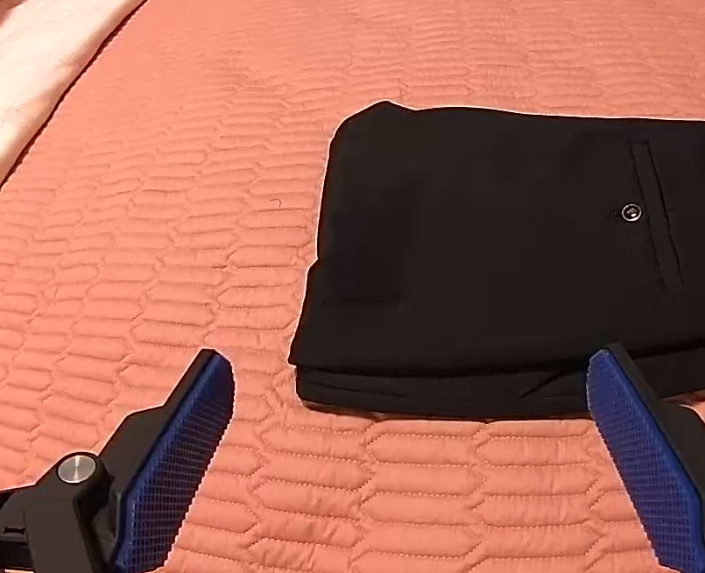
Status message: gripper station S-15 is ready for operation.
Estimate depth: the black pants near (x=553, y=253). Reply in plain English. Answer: It's 31.2 centimetres away.
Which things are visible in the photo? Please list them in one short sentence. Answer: The photo shows a folded garment, a quilted cover, a pale fabric and a gripper's two jaws.
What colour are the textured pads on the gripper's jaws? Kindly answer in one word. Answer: Blue
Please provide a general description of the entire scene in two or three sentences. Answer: A folded dark garment with a buttoned pocket lies on a quilted, salmon-coloured cover. The two jaws of a gripper, with textured blue pads, extend into the lower part of the view. A pale fabric is partly visible in the upper left corner.
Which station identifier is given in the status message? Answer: Station S-15
